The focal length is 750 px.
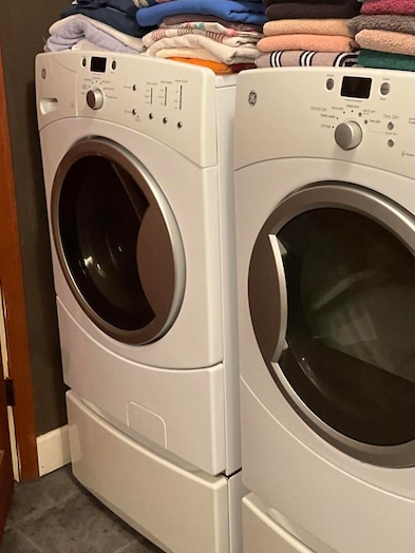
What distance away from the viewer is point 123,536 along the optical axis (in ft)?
6.38

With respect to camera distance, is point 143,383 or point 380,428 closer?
point 380,428

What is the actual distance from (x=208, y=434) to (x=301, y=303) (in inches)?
16.4

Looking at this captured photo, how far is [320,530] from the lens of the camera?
4.61 ft

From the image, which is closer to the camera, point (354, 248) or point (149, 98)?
point (354, 248)

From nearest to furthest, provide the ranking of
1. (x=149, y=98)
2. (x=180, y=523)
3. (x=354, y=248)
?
1. (x=354, y=248)
2. (x=149, y=98)
3. (x=180, y=523)

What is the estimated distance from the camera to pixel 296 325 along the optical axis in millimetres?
1329

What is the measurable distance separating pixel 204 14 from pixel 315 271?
1.94 feet

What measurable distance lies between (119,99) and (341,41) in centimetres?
47

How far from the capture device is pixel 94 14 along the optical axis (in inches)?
67.0

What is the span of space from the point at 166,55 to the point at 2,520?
1198 millimetres

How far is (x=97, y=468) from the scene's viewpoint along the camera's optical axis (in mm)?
1959

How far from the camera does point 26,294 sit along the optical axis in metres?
2.04

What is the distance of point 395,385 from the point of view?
120cm

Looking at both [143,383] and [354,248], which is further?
[143,383]

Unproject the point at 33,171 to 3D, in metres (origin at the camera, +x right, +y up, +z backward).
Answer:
(-0.45, 0.27, -1.97)

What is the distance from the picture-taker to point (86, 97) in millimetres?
1589

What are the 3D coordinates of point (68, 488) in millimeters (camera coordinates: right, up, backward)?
(-379, -576, -2133)

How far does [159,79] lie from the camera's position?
4.66ft

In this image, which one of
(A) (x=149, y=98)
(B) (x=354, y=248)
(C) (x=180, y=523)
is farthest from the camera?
(C) (x=180, y=523)

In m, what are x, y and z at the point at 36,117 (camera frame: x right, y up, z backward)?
(-0.44, 0.41, -1.94)

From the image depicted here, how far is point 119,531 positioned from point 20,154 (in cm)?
99

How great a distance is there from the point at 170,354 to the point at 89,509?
0.68 meters
